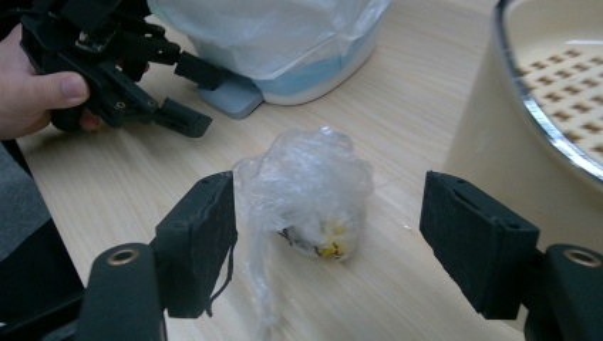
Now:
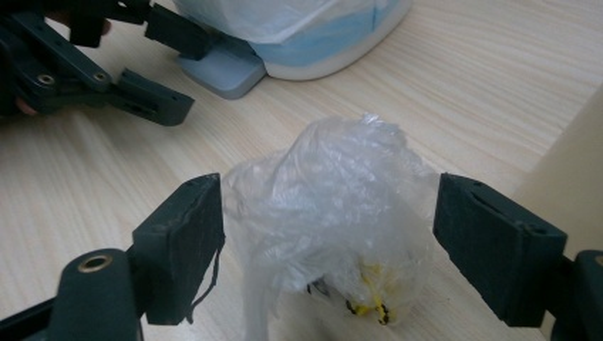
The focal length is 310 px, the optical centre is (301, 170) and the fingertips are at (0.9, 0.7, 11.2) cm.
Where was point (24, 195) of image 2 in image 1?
[86, 188]
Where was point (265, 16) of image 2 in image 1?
[263, 61]
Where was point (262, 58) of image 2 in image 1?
[260, 89]
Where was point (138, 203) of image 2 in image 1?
[171, 194]
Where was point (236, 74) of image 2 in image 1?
[241, 101]
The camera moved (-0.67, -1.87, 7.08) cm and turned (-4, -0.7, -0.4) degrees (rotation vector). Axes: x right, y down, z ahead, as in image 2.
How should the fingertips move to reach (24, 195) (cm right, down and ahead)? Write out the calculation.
In image 1: (86, 188)
Lens distortion: small
Without the rotation = (86, 188) rotated by (4, 0.7, 0.4) degrees = (92, 165)
Disparity in x = 92 - 24 = 68 px
Pixels from centre = 92 - 301 = -209 px
Depth = (focal length * move right - pixels from centre * move ahead) / disparity = (310 * (-0.67) - (-209) * 7.08) / 68 = (-207.7 - (-1479.72)) / 68 = 1272.02 / 68 = 18.7 cm
Right of the camera = (x - centre x) * depth / focal length = (24 - 301) * 18.7 / 310 = -16.7 cm
Down from the camera = (y - centre y) * depth / focal length = (195 - 170) * 18.7 / 310 = 1.5 cm
Offset = (right, down, depth) - fingertips = (-16.7, 1.5, 18.7) - (0.9, 0.7, 11.2) = (-17.6, 0.8, 7.5) cm
Between the fingers? no
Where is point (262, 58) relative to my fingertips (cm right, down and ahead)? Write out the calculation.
In image 1: (260, 89)
Lens distortion: small
Without the rotation = (260, 89) rotated by (4, 0.7, 0.4) degrees = (264, 65)
Disparity in y = 65 - 58 = 7 px, too small to triangulate
Estimated depth: about 21.0 cm
Right of the camera = (x - centre x) * depth / focal length = (262 - 301) * 21.0 / 310 = -2.6 cm
Down from the camera = (y - centre y) * depth / focal length = (58 - 170) * 21.0 / 310 = -7.6 cm
Offset = (right, down, depth) - fingertips = (-2.6, -7.6, 21.0) - (0.9, 0.7, 11.2) = (-3.5, -8.3, 9.8) cm
Between the fingers? no
